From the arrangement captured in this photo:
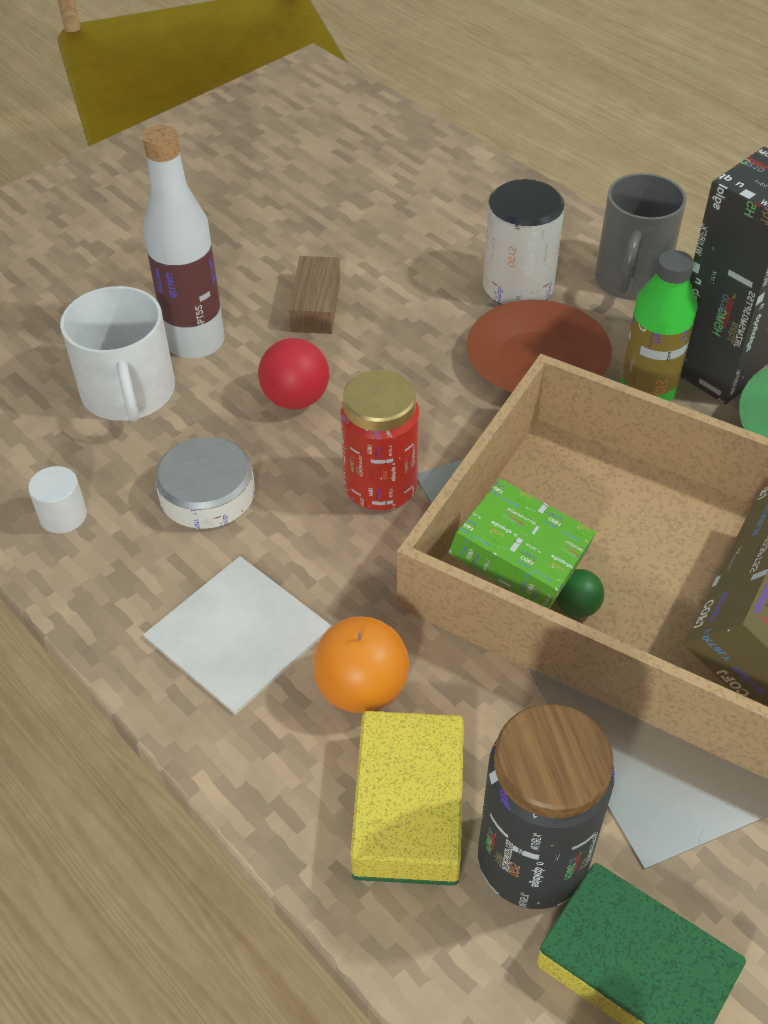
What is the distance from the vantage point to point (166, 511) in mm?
1033

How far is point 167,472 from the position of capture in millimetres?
1029

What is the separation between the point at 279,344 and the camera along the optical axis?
1.09m

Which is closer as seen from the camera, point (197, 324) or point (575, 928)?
point (575, 928)

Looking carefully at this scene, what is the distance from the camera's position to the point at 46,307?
1.23 meters

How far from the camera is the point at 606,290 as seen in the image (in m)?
1.23

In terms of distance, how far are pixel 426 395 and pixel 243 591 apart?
0.928ft

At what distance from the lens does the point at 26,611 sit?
97.9 cm

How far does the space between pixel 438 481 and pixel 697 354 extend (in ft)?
0.92

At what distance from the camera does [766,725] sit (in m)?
0.83

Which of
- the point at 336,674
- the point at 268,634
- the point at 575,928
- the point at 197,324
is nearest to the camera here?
the point at 575,928

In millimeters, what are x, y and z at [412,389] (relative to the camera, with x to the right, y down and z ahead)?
(24, -101, 977)

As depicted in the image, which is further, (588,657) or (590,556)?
(590,556)

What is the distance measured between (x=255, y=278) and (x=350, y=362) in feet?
0.55

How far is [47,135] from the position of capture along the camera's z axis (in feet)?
8.59

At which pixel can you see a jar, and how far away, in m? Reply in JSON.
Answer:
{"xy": [544, 804], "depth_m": 0.700}

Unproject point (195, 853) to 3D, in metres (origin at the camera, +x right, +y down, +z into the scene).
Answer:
(-0.245, 0.444, 1.540)

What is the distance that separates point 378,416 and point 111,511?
10.41 inches
